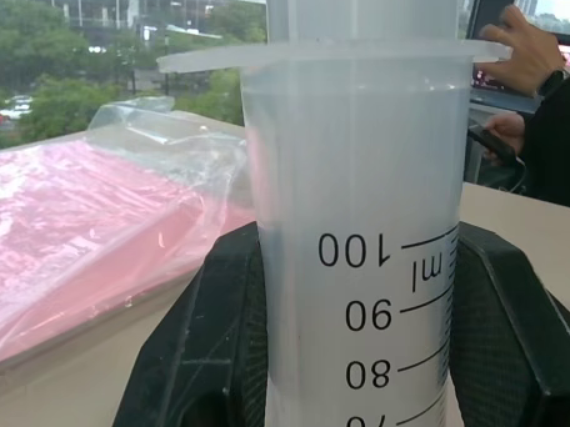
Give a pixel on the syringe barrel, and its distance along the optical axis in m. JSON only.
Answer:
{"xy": [355, 282], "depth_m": 0.075}

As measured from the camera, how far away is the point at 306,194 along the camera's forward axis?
0.075 meters

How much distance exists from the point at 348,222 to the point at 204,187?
33.2 centimetres

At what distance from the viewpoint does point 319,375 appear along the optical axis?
8.2 centimetres

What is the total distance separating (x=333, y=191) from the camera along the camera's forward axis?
7.3 centimetres

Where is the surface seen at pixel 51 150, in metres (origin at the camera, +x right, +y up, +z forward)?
(-0.201, 0.055, 0.429)

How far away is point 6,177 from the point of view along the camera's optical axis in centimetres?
37.4

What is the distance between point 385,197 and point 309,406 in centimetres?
4.0

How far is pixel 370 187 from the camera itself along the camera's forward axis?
72mm

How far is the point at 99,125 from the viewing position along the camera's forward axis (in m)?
0.497

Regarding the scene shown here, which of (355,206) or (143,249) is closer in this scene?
(355,206)

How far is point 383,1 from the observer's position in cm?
7.2

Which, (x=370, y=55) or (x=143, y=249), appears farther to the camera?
(x=143, y=249)

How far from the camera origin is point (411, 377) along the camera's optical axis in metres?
0.081

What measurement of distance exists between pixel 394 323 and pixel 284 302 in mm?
18

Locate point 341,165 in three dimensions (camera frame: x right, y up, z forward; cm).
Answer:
(0.8, 0.7, 7.2)

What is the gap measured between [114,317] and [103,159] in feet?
0.610

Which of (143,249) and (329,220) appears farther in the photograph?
(143,249)
